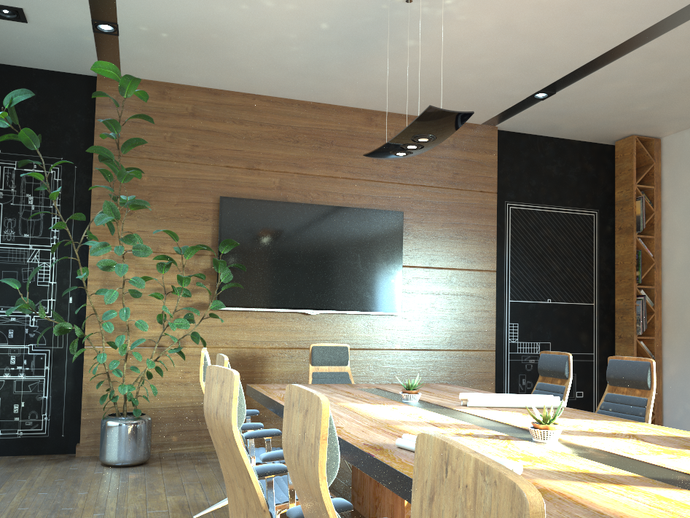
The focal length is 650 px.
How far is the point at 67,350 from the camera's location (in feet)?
20.4

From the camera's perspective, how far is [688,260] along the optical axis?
753 cm

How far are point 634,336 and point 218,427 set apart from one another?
6624 mm

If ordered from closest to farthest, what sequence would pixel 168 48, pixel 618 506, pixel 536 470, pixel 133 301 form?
1. pixel 618 506
2. pixel 536 470
3. pixel 168 48
4. pixel 133 301

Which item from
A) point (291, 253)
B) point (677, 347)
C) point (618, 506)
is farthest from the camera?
point (677, 347)

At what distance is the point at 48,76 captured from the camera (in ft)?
21.0

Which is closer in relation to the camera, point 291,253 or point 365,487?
point 365,487

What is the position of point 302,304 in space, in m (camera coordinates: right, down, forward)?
(-0.45, 0.48, 6.78)

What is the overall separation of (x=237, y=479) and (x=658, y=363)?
6.85m

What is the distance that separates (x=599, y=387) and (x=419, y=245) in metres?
3.02

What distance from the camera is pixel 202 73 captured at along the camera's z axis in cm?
641

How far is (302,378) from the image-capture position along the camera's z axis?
6.79m

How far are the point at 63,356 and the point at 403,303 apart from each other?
3.54 m

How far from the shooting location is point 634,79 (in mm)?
6252

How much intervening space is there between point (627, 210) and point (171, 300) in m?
5.49

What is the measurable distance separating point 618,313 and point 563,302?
26.8 inches

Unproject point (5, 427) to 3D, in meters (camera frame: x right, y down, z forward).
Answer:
(-3.17, 1.57, 5.98)

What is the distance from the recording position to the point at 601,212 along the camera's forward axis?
8275 millimetres

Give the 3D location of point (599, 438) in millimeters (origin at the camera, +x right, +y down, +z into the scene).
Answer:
(1160, 820, 2901)

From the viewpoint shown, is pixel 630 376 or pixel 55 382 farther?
pixel 55 382

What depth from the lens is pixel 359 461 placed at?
99.4 inches

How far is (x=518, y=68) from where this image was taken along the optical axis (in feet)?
19.9

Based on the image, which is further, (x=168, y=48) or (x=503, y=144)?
(x=503, y=144)
